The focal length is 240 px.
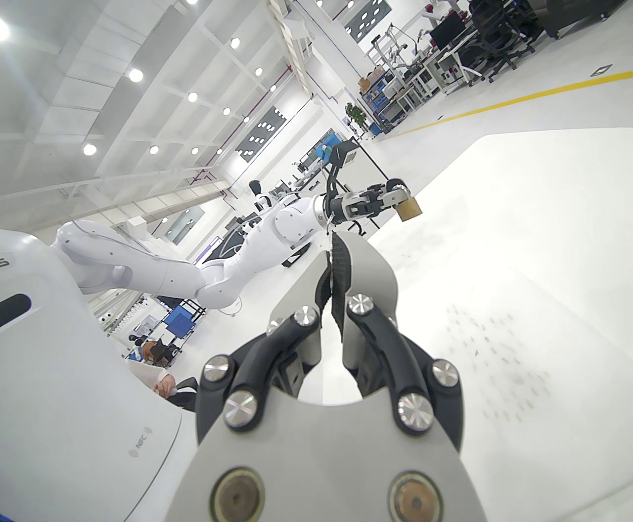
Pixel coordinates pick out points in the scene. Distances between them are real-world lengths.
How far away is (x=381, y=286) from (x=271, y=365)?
0.170 ft

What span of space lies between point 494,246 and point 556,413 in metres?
0.219

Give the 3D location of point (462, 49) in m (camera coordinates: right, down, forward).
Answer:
(2.404, -3.422, 3.803)

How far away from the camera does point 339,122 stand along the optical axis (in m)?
6.349

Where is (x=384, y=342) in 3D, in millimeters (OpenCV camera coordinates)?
(20, 29, 74)

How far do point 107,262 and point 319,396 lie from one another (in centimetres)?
49.9

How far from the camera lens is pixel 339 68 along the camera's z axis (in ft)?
17.708

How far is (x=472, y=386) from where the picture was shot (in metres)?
0.223

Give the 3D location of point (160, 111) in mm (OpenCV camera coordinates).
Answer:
(-2932, -2507, 4063)

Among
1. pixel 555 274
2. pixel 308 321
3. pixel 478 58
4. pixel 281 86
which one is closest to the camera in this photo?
pixel 308 321

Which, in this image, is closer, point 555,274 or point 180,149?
point 555,274

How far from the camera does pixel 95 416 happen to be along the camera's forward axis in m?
0.262

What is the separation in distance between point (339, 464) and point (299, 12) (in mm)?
7053

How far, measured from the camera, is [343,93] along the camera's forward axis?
6.211 metres

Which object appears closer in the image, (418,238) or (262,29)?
(418,238)

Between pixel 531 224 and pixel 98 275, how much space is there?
0.768 m

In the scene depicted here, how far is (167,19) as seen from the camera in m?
2.833

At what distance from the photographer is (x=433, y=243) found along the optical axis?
44.4cm

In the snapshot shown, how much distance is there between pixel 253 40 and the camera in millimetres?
4652

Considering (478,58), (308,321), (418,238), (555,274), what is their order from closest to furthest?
(308,321) < (555,274) < (418,238) < (478,58)

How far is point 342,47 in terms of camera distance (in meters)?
5.259

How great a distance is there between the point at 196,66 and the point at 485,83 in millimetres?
4877

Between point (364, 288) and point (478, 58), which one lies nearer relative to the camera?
point (364, 288)
